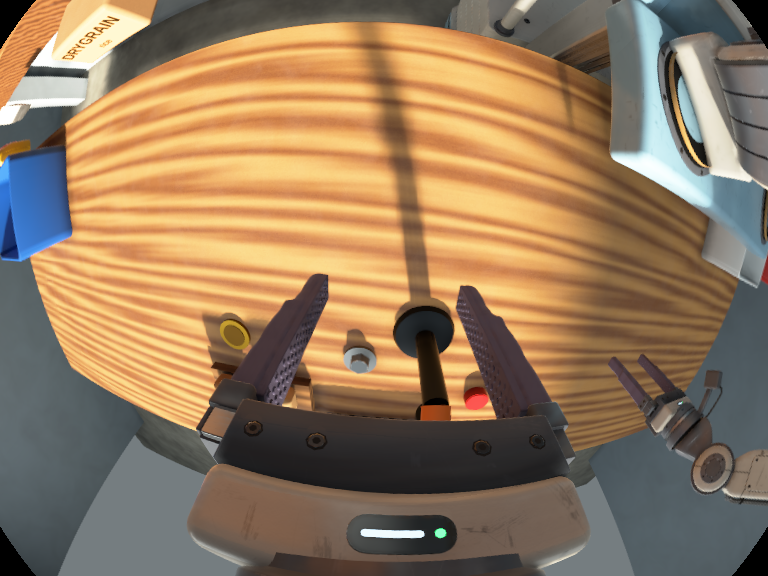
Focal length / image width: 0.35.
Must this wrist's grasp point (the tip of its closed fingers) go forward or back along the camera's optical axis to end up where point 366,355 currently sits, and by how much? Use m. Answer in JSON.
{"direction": "forward", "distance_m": 0.362}

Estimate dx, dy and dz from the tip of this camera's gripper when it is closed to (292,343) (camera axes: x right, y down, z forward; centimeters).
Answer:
(-4.2, 2.0, -6.6)

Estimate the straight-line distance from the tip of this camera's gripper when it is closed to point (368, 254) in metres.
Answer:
0.292

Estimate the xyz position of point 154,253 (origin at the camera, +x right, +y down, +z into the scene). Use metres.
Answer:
(-0.517, -0.078, 0.458)

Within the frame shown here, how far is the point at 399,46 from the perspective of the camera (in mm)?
305

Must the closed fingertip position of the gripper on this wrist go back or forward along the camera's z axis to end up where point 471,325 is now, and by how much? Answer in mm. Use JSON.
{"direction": "back", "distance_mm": 33}

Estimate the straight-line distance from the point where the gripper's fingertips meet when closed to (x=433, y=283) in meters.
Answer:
0.313

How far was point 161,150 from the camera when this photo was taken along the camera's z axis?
0.366m

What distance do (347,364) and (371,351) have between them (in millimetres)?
61

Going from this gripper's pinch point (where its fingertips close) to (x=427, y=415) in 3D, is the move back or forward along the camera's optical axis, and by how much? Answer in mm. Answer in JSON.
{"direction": "forward", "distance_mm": 158}

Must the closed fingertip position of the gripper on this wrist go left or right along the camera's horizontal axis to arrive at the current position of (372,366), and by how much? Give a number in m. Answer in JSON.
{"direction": "left", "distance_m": 0.030}

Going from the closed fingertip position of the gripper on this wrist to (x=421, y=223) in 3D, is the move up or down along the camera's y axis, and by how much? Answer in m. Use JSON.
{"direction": "up", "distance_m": 0.106}

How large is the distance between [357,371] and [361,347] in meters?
0.050

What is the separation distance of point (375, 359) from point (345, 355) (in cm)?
6.1

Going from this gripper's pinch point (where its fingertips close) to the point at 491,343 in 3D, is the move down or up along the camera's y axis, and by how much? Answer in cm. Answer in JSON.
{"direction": "down", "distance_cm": 2.1}

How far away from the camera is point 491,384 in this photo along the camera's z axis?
0.100 m

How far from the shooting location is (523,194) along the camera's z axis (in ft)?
1.305

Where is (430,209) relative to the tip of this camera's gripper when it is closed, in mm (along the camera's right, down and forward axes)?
(68, -127, 249)

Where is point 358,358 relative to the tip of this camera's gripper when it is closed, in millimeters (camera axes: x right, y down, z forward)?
(-56, 135, 348)

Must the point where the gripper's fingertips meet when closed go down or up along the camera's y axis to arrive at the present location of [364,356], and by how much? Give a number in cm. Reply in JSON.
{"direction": "down", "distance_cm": 13.3}
